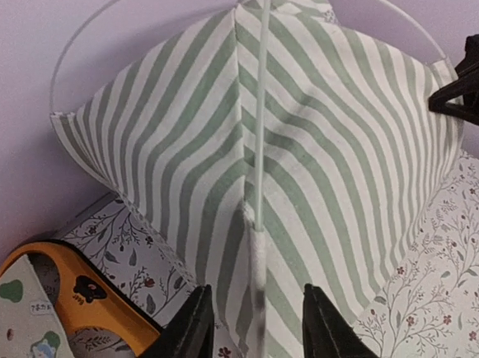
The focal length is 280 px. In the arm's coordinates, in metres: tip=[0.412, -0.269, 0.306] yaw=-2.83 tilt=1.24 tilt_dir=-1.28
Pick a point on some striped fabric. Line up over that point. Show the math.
Striped fabric: pixel (359, 155)
Where the gripper would land: below the picture
Gap right in the picture ≈ 0.065 m
Gap up in the picture ≈ 0.091 m
Picture right, in the arm's axes = (cos(yaw), sin(yaw)) = (cos(-2.83), sin(-2.83)) = (-0.952, -0.307)
Picture up, in the arm's axes = (-sin(yaw), cos(yaw)) = (0.307, -0.952)
Move = gap right × picture right + gap up × picture up = 0.065 × (-0.952, -0.307) + 0.091 × (0.307, -0.952) = (-0.034, -0.107) m
Target = tip + move = (0.412, -0.269) + (-0.034, -0.107) = (0.378, -0.376) m
Distance to move = √((-0.034)² + (-0.107)²) = 0.112 m
Already lined up (within 0.02 m)? 0.112 ≥ 0.02, so no
